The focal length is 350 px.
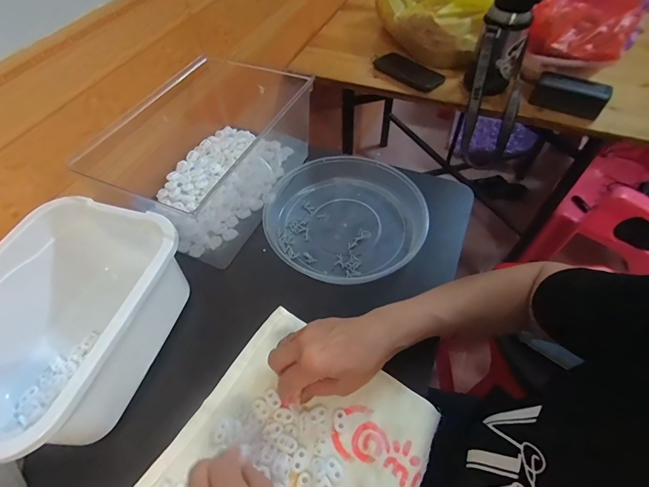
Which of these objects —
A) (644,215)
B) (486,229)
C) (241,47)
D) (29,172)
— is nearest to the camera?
(29,172)

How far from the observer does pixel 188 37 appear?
22.51 inches

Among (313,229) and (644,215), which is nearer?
(313,229)

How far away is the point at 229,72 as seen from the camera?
0.643m

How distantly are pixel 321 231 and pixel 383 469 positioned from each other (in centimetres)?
31.3

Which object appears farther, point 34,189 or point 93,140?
point 93,140

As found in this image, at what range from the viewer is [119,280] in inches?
19.88

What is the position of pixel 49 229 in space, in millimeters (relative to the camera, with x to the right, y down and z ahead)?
(-337, -17, 424)

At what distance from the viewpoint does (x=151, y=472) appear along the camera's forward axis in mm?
354

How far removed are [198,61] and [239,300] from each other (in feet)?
1.264

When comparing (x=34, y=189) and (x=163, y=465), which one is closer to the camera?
(x=163, y=465)

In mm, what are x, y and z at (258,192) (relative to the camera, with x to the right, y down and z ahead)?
(-109, -85, 574)

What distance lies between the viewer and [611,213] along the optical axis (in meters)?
0.988

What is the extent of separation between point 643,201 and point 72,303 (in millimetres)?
1247

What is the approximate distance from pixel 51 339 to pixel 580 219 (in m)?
1.297

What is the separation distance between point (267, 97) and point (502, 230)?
103.3cm

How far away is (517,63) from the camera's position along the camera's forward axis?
0.708m

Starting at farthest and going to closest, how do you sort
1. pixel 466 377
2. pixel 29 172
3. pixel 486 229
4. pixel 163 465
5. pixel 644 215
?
pixel 486 229
pixel 466 377
pixel 644 215
pixel 29 172
pixel 163 465

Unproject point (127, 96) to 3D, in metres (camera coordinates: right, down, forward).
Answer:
(-0.278, -0.207, 0.489)

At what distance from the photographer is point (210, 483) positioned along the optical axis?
0.259 meters

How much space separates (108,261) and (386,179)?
1.415 ft

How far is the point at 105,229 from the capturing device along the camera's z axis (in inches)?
17.25

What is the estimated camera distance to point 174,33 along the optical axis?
0.545m
